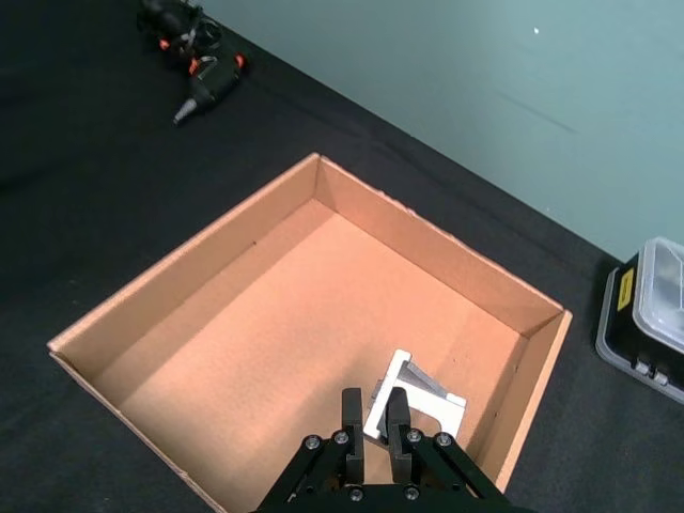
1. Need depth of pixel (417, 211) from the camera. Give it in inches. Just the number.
13.6
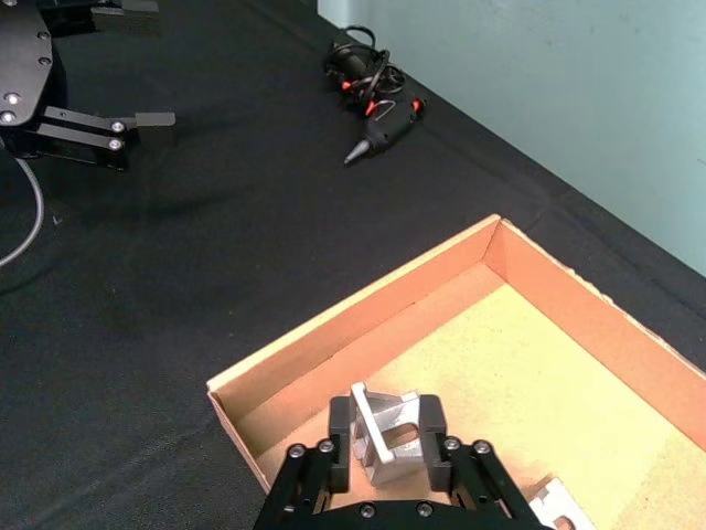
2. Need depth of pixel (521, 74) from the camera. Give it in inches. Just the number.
26.1
